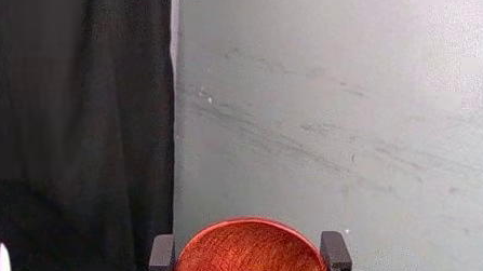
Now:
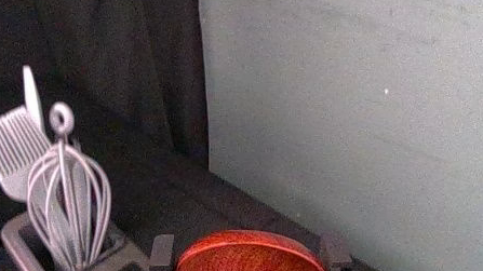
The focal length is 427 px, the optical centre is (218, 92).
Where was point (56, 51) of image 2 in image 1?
[29, 158]
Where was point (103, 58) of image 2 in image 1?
[74, 167]
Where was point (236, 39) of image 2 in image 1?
[207, 159]
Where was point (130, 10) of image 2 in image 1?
[107, 123]
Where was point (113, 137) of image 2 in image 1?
[76, 262]
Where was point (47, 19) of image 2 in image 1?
[24, 128]
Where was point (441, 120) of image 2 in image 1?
[398, 266]
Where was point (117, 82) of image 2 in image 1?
[85, 191]
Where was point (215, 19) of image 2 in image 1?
[189, 138]
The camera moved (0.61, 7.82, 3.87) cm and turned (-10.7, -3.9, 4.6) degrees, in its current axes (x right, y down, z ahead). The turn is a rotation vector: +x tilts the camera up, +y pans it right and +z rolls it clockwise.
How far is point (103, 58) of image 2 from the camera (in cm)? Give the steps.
Same point in image 1: (74, 167)
Lens distortion: small
Without the rotation = (74, 167) rotated by (10.7, 3.9, -4.6) degrees = (111, 96)
Parallax in y = 96 − 58 = 38 px
Pixels from centre = 96 − 92 = 4 px
Depth = (focal length × move down − pixels from centre × move ahead) ÷ parallax = (427 × 7.82 − 4 × 3.87) ÷ 38 = (3339.14 − 15.48) ÷ 38 = 3323.66 ÷ 38 = 87.5 cm
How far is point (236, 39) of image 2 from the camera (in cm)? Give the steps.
Same point in image 1: (207, 159)
Lens distortion: small
Without the rotation = (207, 159) rotated by (10.7, 3.9, -4.6) degrees = (238, 78)
Parallax in y = 78 − 39 = 39 px
Pixels from centre = 78 − 92 = -14 px
Depth = (focal length × move down − pixels from centre × move ahead) ÷ parallax = (427 × 7.82 − (-14) × 3.87) ÷ 39 = (3339.14 − (-54.18)) ÷ 39 = 3393.32 ÷ 39 = 87.0 cm
